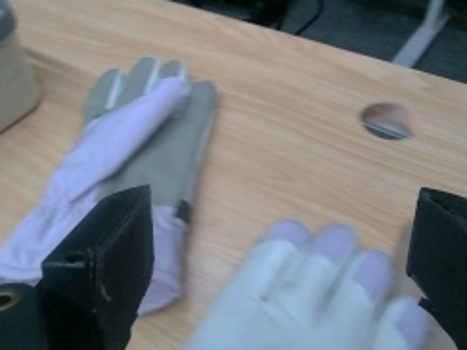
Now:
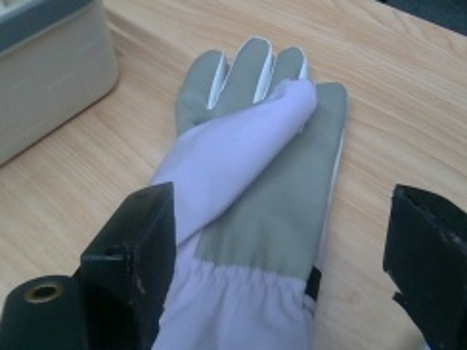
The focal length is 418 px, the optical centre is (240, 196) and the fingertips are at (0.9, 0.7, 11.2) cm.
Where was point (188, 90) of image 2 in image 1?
[92, 98]
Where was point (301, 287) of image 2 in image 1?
[171, 211]
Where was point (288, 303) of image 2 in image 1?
[159, 220]
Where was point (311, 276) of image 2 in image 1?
[180, 206]
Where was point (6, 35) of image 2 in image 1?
out of view
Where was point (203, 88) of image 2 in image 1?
[103, 95]
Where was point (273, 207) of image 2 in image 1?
[153, 165]
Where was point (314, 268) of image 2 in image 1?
[183, 201]
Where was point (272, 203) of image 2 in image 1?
[153, 162]
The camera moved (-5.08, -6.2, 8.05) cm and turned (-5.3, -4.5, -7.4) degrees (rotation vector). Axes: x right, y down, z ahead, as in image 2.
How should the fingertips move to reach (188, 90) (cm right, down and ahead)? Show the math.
In image 1: (92, 98)
Lens distortion: small
With the camera's turn undone = (92, 98) rotated by (5.3, 4.5, 7.4) degrees = (141, 43)
Parallax in x = 141 - 188 = -47 px
Pixels from centre = 141 - 240 = -99 px
Depth = (focal length * move right - pixels from centre * move ahead) / parallax = (418 * (-5.08) - (-99) * 8.05) / (-47) = (-2123.44 - (-796.95)) / (-47) = -1326.49 / (-47) = 28.2 cm
Right of the camera = (x - centre x) * depth / focal length = (188 - 240) * 28.2 / 418 = -3.5 cm
Down from the camera = (y - centre y) * depth / focal length = (90 - 196) * 28.2 / 418 = -7.2 cm
From the fingertips = (right, down, depth) - fingertips = (-3.5, -7.2, 28.2) - (0.9, 0.7, 11.2) = (-4.4, -7.9, 17.0) cm
Between the fingers? no
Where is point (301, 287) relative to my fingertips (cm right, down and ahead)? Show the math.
In image 1: (171, 211)
Lens distortion: small
With the camera's turn undone = (171, 211) rotated by (5.3, 4.5, 7.4) degrees = (205, 166)
Parallax in y = 166 - 287 = -121 px
Pixels from centre = 166 - 196 = -30 px
Depth = (focal length * move down - pixels from centre * move ahead) / parallax = (418 * (-6.2) - (-30) * 8.05) / (-121) = (-2591.6 - (-241.5)) / (-121) = -2350.1 / (-121) = 19.4 cm
Right of the camera = (x - centre x) * depth / focal length = (301 - 240) * 19.4 / 418 = 2.8 cm
Down from the camera = (y - centre y) * depth / focal length = (287 - 196) * 19.4 / 418 = 4.2 cm
From the fingertips = (right, down, depth) - fingertips = (2.8, 4.2, 19.4) - (0.9, 0.7, 11.2) = (1.9, 3.5, 8.2) cm
Between the fingers? no
